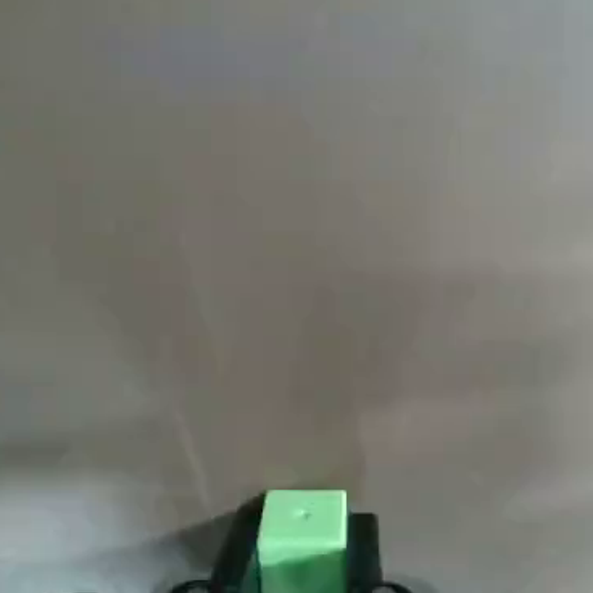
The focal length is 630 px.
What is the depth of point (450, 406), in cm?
14.9
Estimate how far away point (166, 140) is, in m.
0.117
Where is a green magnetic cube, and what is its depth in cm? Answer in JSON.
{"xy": [302, 535], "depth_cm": 13.4}
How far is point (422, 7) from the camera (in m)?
0.115
